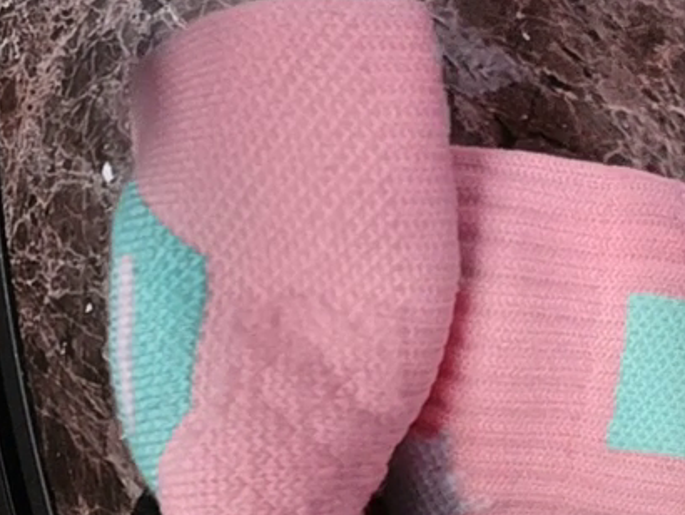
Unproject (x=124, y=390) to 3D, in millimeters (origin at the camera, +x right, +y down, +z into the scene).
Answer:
(-27, 16, 65)

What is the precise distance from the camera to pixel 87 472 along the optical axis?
124 millimetres

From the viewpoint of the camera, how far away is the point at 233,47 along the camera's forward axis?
0.201ft

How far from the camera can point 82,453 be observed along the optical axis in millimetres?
125

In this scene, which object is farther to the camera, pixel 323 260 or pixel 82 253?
pixel 82 253

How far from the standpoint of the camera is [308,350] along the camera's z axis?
61 mm

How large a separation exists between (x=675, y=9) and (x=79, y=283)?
5.82 inches

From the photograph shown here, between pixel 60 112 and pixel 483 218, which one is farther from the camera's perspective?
pixel 60 112

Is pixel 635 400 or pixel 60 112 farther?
pixel 60 112

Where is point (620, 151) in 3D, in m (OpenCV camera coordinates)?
(0.051, -0.019, 0.096)

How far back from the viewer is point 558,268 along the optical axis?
75 mm

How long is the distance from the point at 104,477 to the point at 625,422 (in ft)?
0.374

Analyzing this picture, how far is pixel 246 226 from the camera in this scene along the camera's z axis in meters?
0.062

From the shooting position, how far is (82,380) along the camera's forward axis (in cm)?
12.8

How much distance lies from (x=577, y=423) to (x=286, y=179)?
5.1 centimetres

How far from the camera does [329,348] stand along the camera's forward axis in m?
0.061

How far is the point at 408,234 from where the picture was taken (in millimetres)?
63

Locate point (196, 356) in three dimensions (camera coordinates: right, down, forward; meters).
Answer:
(-0.016, 0.011, 0.062)

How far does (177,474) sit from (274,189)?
0.108 ft
